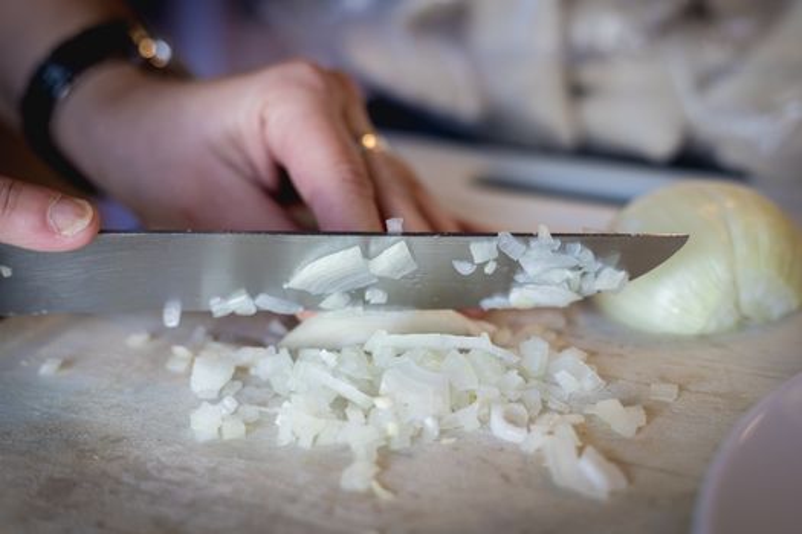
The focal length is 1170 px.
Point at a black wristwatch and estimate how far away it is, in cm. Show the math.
Position in the image: (69, 72)
Opposite edges: (29, 144), (135, 23)
Apparent size = √((135 − 29)² + (144 − 23)²) = 161 px
Real size ≈ 6.3 cm
Depth = focal length × real size / apparent size = 1170 × 6.3 / 161 = 45.8 cm
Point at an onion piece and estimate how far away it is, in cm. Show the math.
Position in the image: (373, 322)
Opposite edges: (280, 342), (494, 327)
Apparent size = √((494 − 280)² + (342 − 327)²) = 215 px
Real size ≈ 6.7 cm
Depth = focal length × real size / apparent size = 1170 × 6.7 / 215 = 36.5 cm
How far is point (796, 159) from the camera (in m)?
0.536
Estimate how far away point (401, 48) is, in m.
0.606
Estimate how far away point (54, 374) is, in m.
0.363
